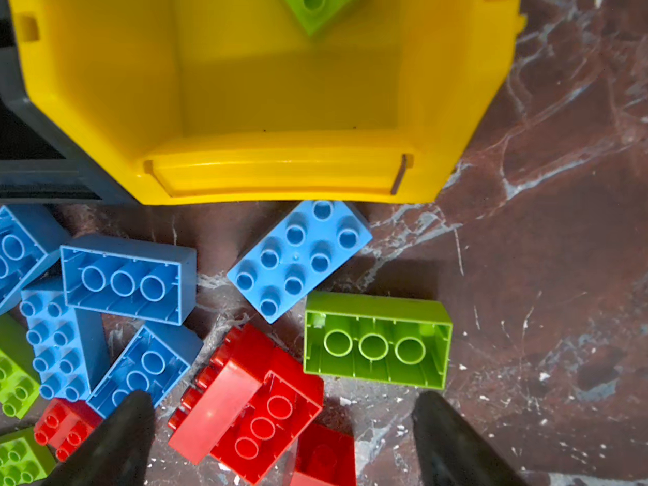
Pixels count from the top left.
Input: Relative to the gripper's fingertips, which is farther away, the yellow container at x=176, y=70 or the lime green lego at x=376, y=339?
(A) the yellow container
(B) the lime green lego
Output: A
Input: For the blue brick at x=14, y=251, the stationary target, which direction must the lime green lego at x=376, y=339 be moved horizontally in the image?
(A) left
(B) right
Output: A
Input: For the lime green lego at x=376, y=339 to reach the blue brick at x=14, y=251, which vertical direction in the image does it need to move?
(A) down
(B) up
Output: B
